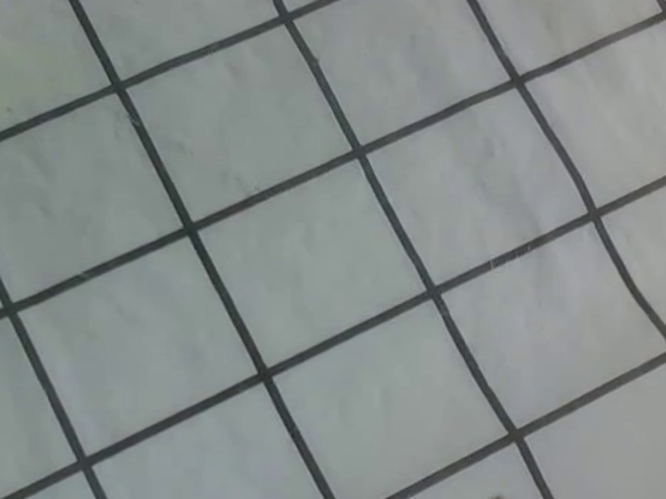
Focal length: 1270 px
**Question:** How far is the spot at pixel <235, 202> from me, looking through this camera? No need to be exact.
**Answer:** 32 cm.

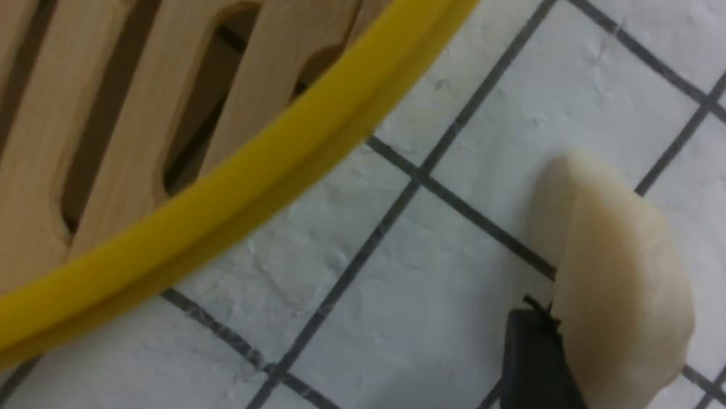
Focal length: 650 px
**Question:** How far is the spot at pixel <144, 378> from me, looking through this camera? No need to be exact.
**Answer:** 14 cm.

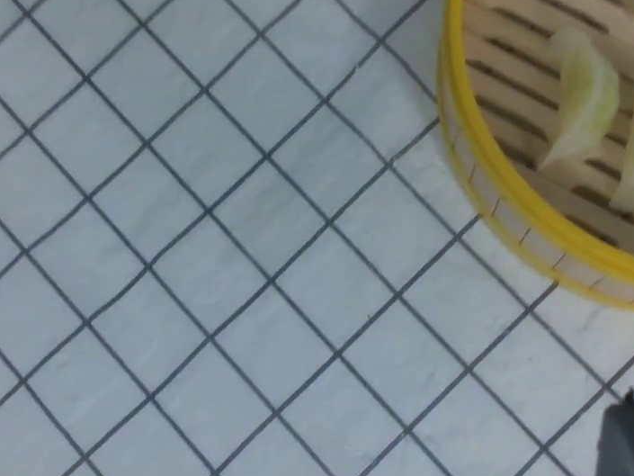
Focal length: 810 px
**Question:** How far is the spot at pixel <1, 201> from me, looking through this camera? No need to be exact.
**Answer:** 43 cm.

